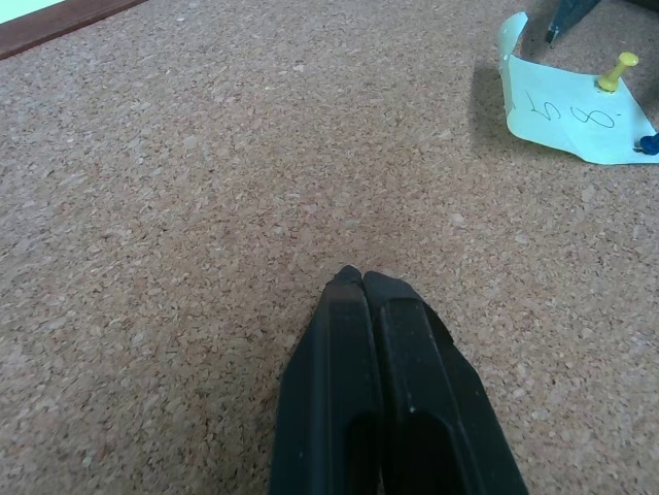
**depth of the spot at pixel (610, 129)**
14.6 cm

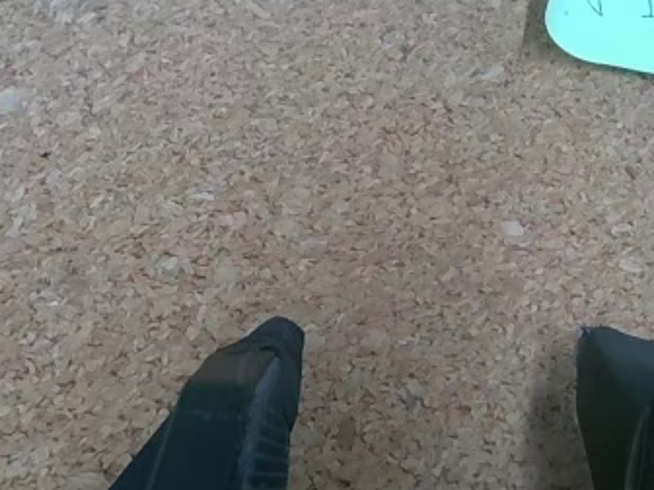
**depth of the spot at pixel (156, 16)**
14.7 cm

